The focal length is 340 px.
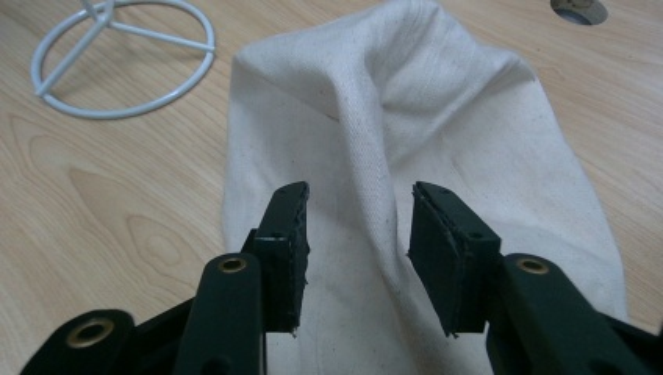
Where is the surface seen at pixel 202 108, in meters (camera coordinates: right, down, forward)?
(-0.091, -0.056, 0.241)

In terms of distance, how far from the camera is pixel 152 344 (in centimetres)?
6.1

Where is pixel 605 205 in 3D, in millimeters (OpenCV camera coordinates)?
(172, 12, 211)

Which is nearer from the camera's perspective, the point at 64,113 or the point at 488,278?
the point at 488,278

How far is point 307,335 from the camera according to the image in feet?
0.548

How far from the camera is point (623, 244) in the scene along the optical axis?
0.199 metres

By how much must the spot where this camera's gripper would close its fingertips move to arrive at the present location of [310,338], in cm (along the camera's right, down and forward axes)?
(-1.9, 6.8, 5.4)

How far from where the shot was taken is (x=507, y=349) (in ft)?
0.210

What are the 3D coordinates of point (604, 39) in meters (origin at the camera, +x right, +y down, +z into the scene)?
(0.234, -0.126, 0.289)

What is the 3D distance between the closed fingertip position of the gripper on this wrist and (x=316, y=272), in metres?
0.077

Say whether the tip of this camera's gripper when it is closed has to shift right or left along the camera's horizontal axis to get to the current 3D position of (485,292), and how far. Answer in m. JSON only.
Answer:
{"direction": "right", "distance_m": 0.025}

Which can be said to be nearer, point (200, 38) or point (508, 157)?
point (508, 157)

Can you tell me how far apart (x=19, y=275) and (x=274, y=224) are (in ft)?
0.625

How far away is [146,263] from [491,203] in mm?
197

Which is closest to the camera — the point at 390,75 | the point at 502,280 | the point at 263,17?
the point at 502,280

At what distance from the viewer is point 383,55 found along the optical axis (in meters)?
0.137

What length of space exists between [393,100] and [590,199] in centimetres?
12.7

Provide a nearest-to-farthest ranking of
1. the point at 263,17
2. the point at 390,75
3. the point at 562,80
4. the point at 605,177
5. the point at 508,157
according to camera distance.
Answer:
the point at 390,75, the point at 508,157, the point at 605,177, the point at 562,80, the point at 263,17

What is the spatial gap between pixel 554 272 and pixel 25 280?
240 mm

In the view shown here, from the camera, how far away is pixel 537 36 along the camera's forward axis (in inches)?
11.37

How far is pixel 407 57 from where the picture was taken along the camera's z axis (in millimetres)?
146

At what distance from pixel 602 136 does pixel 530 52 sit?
0.296 ft

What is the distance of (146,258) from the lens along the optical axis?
0.618ft

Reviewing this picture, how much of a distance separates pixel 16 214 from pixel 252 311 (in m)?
0.225

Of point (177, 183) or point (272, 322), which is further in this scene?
point (177, 183)

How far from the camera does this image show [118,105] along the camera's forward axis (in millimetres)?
242

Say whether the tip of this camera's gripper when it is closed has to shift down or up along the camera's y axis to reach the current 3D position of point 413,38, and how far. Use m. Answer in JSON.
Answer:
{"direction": "up", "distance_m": 0.070}
